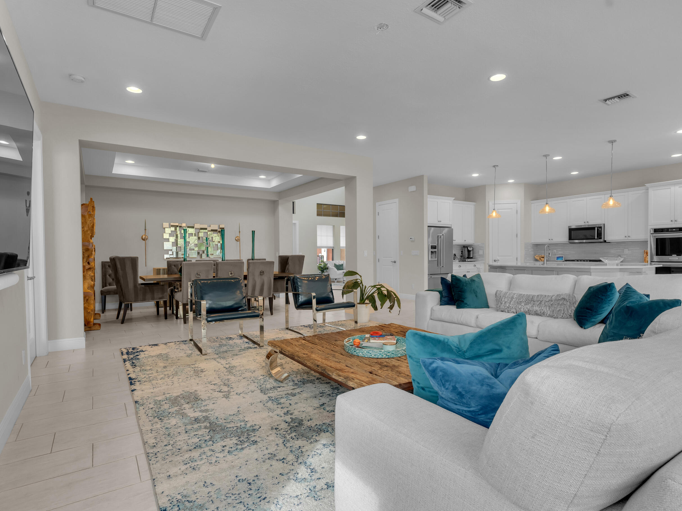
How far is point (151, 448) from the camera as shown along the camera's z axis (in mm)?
2163

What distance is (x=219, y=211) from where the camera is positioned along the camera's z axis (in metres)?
9.18

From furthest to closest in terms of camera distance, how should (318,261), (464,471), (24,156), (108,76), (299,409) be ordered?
(318,261) → (108,76) → (299,409) → (24,156) → (464,471)

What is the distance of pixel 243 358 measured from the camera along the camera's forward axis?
3848mm

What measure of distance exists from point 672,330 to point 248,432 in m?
2.11

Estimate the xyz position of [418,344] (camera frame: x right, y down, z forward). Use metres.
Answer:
(0.27, 0.31, 1.33)

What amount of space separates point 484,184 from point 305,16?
7.34 meters

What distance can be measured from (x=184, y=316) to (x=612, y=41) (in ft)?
19.1

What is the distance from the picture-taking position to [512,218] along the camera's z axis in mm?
8891

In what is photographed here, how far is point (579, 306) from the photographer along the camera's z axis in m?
3.43

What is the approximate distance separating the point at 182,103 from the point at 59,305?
101 inches

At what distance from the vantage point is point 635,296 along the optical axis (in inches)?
115

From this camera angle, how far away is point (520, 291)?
4.33 metres

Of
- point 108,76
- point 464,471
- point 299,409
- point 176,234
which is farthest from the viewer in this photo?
point 176,234

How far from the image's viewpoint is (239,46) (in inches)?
120

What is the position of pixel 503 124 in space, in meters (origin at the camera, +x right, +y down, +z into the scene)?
(2.01, -1.62, 4.82)

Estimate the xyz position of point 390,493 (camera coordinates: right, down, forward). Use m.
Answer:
(0.14, 0.65, 1.05)

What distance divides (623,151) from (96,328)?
27.0 ft

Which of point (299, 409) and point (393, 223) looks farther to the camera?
point (393, 223)

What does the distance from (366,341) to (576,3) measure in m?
2.65

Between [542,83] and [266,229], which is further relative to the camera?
[266,229]

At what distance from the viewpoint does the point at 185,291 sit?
5.36 metres

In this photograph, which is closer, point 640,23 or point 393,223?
point 640,23
